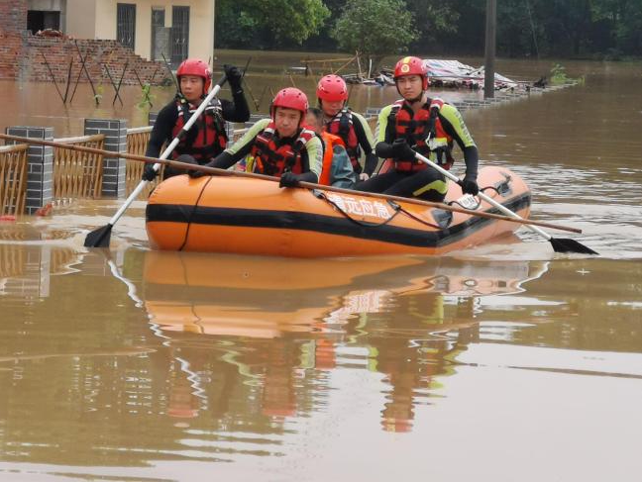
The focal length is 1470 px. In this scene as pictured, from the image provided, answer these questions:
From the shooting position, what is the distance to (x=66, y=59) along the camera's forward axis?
41.5 meters

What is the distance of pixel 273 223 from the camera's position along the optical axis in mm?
10930

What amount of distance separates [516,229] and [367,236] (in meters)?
2.83

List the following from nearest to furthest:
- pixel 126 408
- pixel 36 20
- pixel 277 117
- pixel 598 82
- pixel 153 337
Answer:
pixel 126 408
pixel 153 337
pixel 277 117
pixel 36 20
pixel 598 82

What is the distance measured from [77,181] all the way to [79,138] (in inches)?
28.0

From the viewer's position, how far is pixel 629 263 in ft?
37.8

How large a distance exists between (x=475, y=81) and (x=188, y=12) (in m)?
9.89

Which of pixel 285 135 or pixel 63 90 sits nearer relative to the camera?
pixel 285 135

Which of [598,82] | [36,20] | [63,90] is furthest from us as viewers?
[598,82]

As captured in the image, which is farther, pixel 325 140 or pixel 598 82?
pixel 598 82

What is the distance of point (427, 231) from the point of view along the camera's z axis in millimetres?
11594

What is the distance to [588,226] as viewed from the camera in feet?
46.0

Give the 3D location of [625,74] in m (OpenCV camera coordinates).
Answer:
(13.99, -7.64, 67.50)

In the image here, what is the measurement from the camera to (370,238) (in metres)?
11.3

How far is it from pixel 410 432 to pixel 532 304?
3429mm

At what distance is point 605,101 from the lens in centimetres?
4222

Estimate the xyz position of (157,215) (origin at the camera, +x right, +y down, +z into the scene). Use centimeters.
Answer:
(-123, -19, 1106)

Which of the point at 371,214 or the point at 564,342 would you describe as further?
the point at 371,214

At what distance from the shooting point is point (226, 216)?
35.8 ft

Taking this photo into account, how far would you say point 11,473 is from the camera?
18.1ft

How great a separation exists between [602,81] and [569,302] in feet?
163

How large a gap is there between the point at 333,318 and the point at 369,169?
4061mm

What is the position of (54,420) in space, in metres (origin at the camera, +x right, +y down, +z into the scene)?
(-1.13, 0.76, 6.25)
